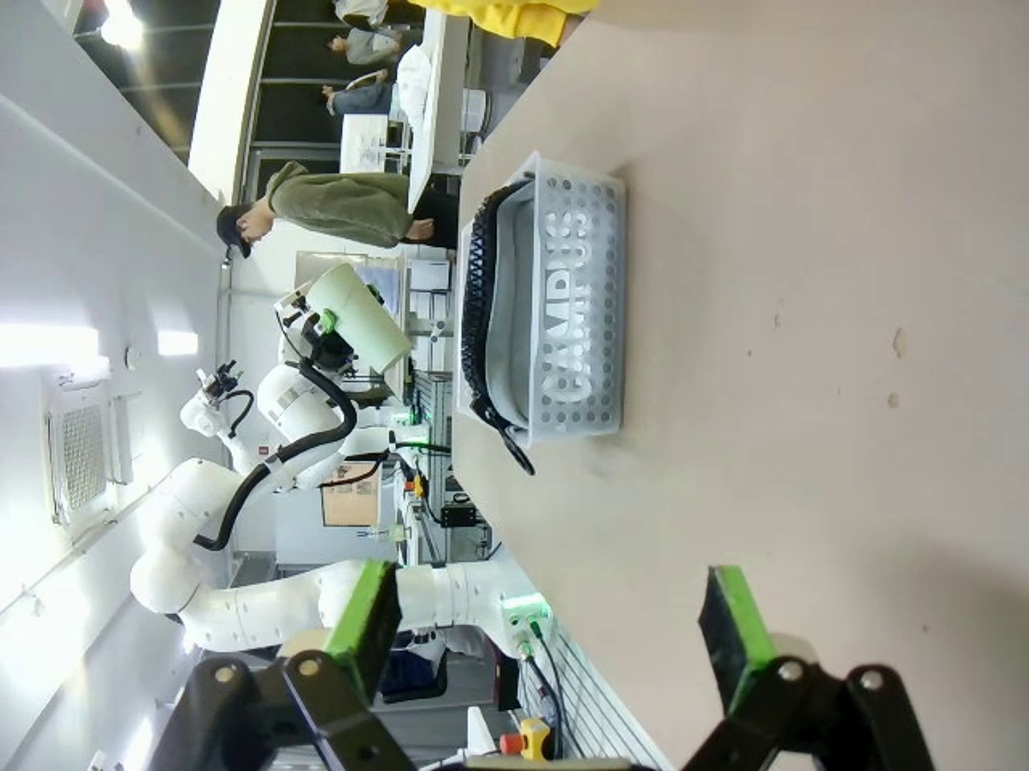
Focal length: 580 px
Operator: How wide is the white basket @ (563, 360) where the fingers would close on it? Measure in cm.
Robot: 9.6 cm
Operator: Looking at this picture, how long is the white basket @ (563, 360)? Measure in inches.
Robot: Estimated 7.8 in.
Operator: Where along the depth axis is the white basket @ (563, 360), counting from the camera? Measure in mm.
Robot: The depth is 427 mm.
